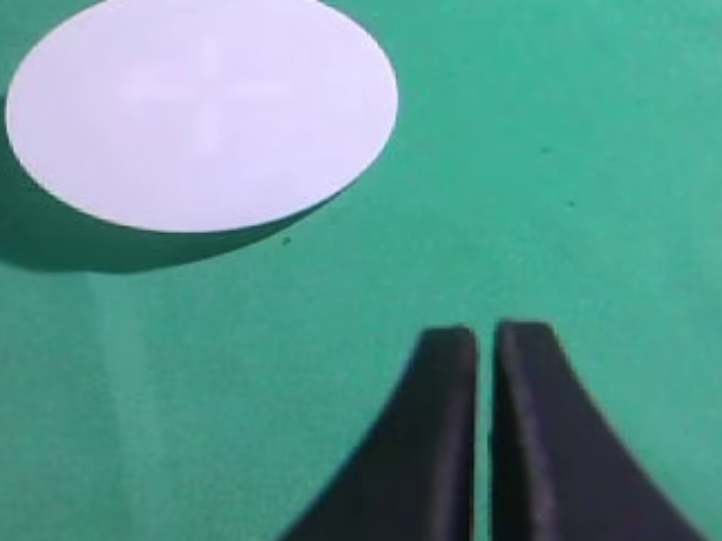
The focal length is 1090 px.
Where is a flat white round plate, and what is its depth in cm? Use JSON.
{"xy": [200, 103], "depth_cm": 31.8}
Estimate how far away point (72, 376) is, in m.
0.252
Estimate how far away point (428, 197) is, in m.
0.294
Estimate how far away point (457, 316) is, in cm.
26.3
